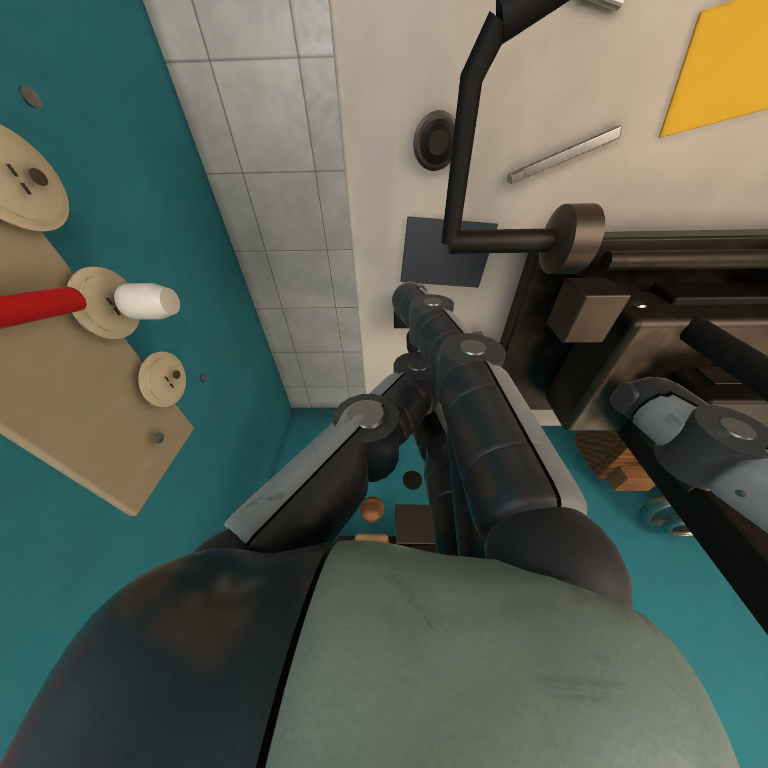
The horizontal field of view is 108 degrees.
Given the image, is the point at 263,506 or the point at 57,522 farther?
the point at 57,522

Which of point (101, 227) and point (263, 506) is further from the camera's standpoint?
point (101, 227)

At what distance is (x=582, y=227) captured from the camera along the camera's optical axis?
39.5 cm

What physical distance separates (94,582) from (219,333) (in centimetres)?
88.8

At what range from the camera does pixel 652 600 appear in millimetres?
1221

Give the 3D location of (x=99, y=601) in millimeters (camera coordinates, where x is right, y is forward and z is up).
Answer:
(-733, 710, -561)

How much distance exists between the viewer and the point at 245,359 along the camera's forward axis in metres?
1.425

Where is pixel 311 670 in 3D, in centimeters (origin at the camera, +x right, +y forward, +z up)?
(-0.6, 2.4, -2.5)

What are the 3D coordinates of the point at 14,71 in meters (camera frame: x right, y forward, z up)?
(-0.741, 0.553, 0.627)

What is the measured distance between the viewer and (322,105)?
3.239ft

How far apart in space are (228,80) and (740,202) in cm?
146.1

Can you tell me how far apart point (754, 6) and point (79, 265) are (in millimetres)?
1281

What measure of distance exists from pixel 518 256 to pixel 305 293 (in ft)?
3.769

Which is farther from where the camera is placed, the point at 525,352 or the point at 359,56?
the point at 525,352

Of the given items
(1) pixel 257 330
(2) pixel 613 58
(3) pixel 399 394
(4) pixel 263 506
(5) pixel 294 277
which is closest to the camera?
(4) pixel 263 506

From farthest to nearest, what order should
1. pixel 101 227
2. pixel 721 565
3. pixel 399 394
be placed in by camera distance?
pixel 101 227 > pixel 721 565 > pixel 399 394

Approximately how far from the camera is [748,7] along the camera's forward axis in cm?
36.5

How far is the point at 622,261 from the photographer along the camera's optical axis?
469mm

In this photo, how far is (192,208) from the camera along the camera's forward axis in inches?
41.24

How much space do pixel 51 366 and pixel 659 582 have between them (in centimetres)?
224.3

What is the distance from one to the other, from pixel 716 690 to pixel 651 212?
171.1 cm

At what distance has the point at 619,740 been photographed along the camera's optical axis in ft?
0.074

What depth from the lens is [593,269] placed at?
55.2cm
